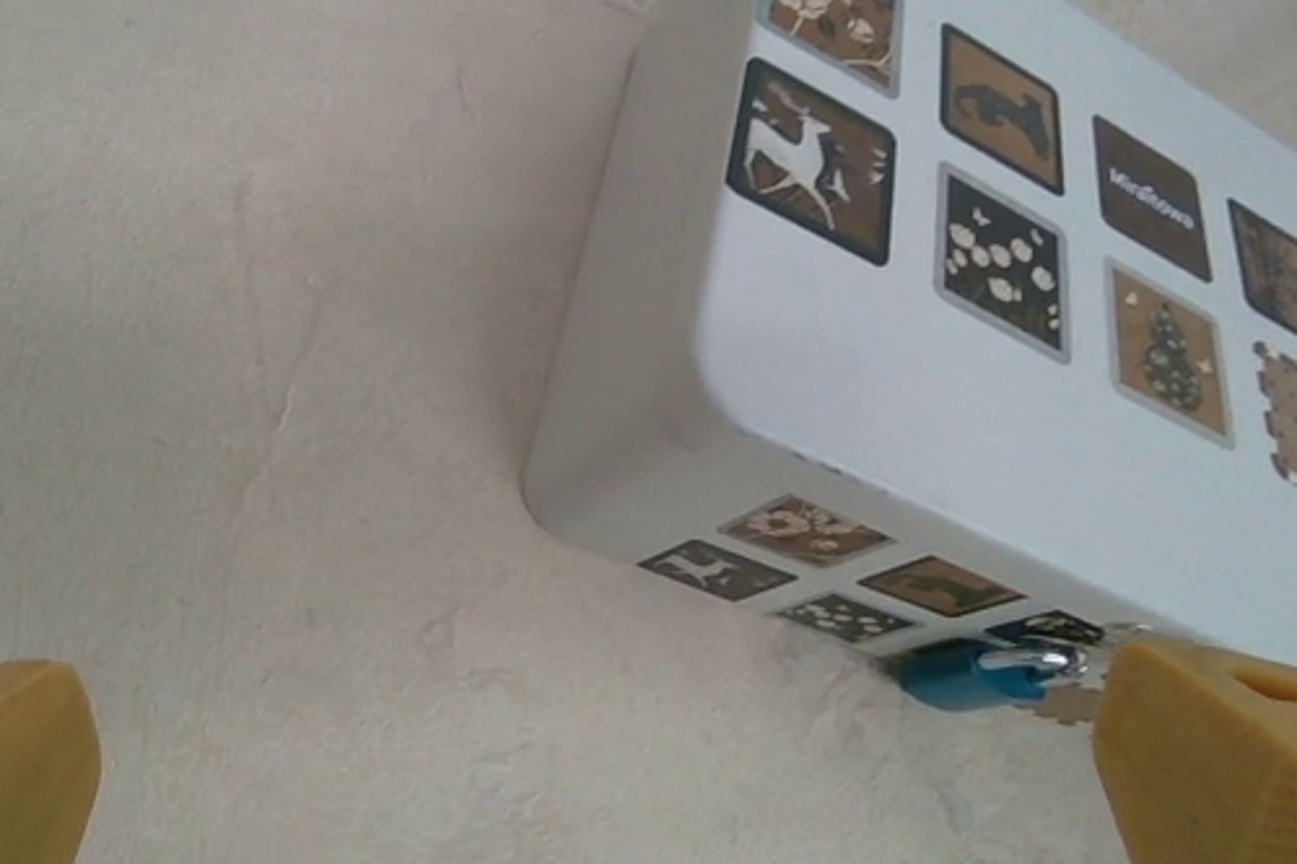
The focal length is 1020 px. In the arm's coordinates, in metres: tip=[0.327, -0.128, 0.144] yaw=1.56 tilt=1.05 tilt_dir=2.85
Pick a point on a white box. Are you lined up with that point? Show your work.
White box: at (1002, 307)
Going straight down, the gripper lands at: (286, 806)
Error right in the picture ≈ 0.119 m
Error up in the picture ≈ 0.096 m
Picture right, in the arm's axes = (cos(yaw), sin(yaw)) = (cos(1.56), sin(1.56)) = (0.011, 1.000)
Picture up, in the arm's axes = (-sin(yaw), cos(yaw)) = (-1.000, 0.011)
Move = error right · picture right + error up · picture up = 0.119 · (0.011, 1.000) + 0.096 · (-1.000, 0.011) = (-0.095, 0.120) m
Target = tip + move = (0.327, -0.128) + (-0.095, 0.120) = (0.232, -0.008) m
Distance to move = √((-0.095)² + 0.120²) = 0.153 m
Lined up (within 0.02 m)? 0.153 ≥ 0.02, so no
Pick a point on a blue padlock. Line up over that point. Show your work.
Blue padlock: at (976, 675)
Going straight down, the gripper lands at: (286, 806)
Error right in the picture ≈ 0.152 m
Error up in the picture ≈ 0.033 m
Picture right, in the arm's axes = (cos(yaw), sin(yaw)) = (cos(1.56), sin(1.56)) = (0.011, 1.000)
Picture up, in the arm's axes = (-sin(yaw), cos(yaw)) = (-1.000, 0.011)
Move = error right · picture right + error up · picture up = 0.152 · (0.011, 1.000) + 0.033 · (-1.000, 0.011) = (-0.031, 0.152) m
Target = tip + move = (0.327, -0.128) + (-0.031, 0.152) = (0.296, 0.024) m
Distance to move = √((-0.031)² + 0.152²) = 0.155 m
Lined up before the move (within 0.02 m)? 0.155 ≥ 0.02, so no
